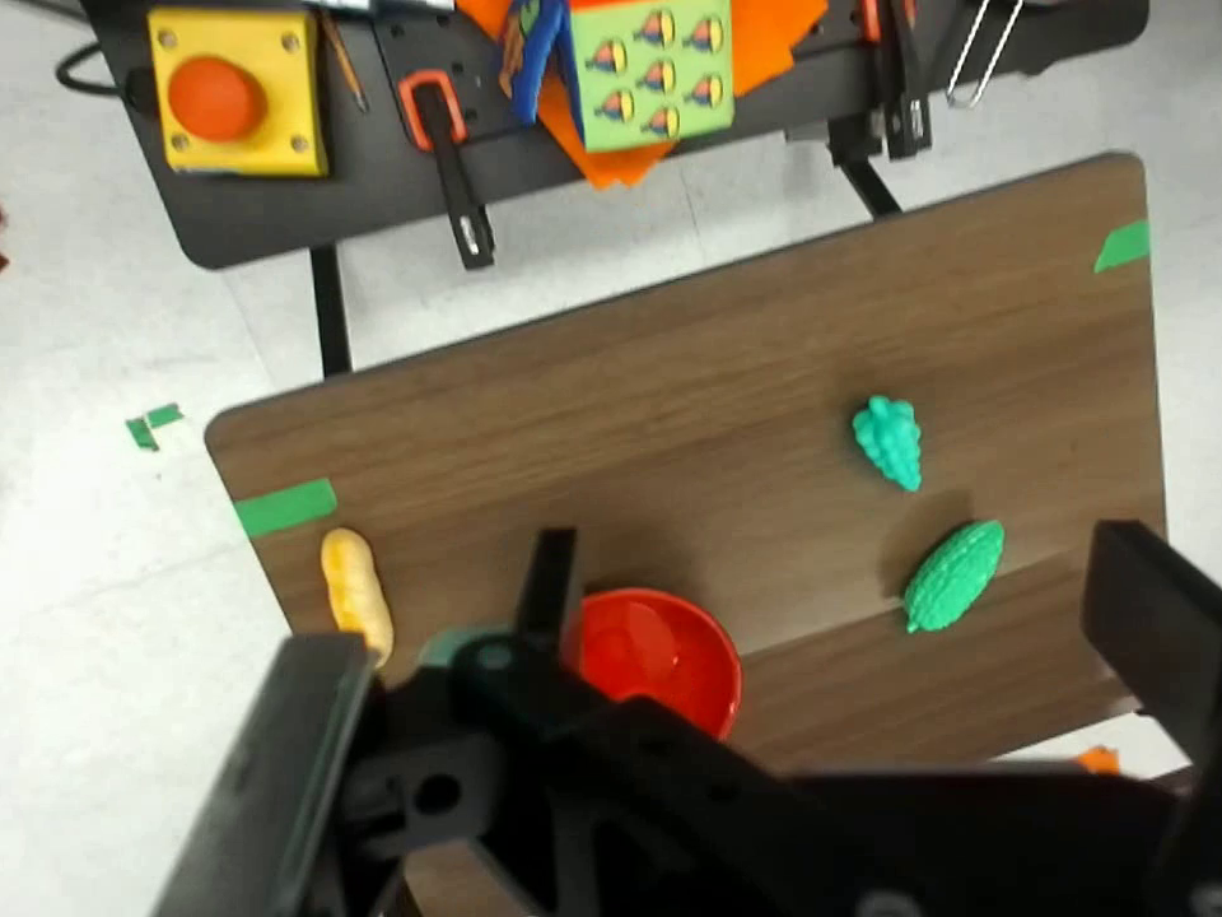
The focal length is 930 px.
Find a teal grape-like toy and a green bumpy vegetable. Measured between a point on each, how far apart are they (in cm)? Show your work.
Teal grape-like toy: at (887, 443), depth ≈ 61.3 cm
Green bumpy vegetable: at (954, 577), depth ≈ 68.1 cm
Difference across the image ≈ 11.6 cm
Depth difference = 68.1 - 61.3 = 6.8 cm
Distance = sqrt(difference across the image^2 + depth difference^2) = sqrt(11.6^2 + 6.8^2) = 13.4 cm
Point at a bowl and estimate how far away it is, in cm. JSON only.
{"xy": [707, 660], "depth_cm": 65.8}
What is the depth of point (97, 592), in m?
1.316
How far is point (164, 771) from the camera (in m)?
1.422
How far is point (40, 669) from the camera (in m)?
1.332
